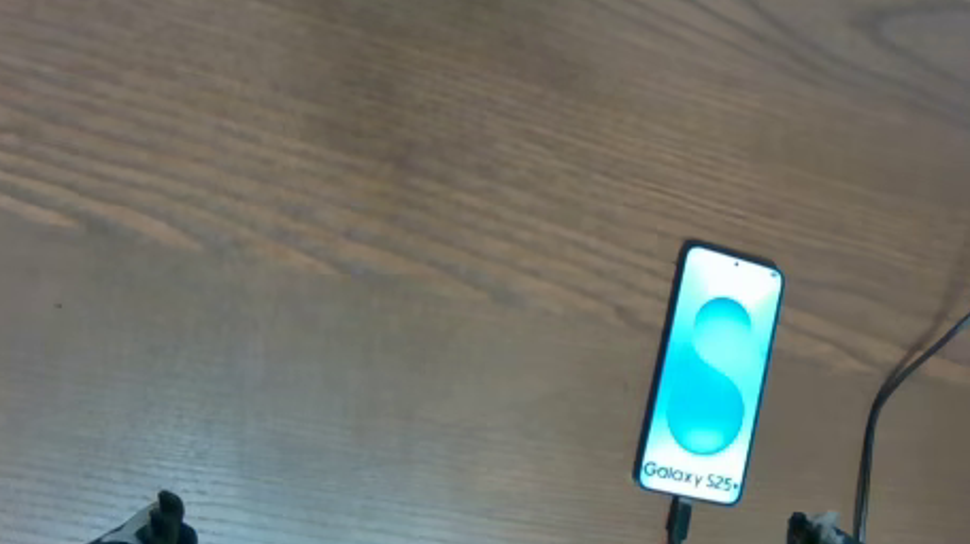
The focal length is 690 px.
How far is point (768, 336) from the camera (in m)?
0.452
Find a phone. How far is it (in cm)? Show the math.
Location: (692, 457)
Edge pixels: (684, 497), (735, 253)
Apparent size = sqrt((735 - 684)**2 + (497 - 253)**2) = 249 px
Real size ~ 15.9 cm
Depth = focal length * real size / apparent size = 690 * 15.9 / 249 = 44.1 cm
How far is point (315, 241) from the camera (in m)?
0.384
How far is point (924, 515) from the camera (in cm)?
49.3
